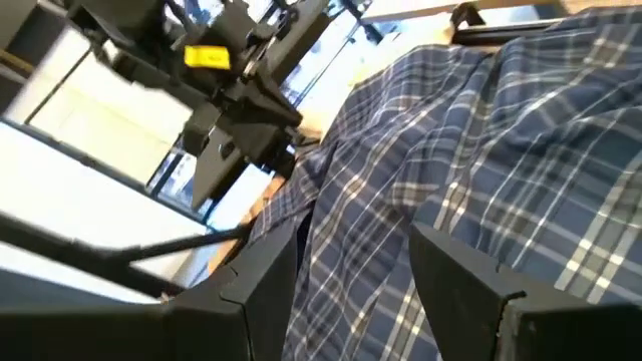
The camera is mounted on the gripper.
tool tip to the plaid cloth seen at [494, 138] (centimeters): 22
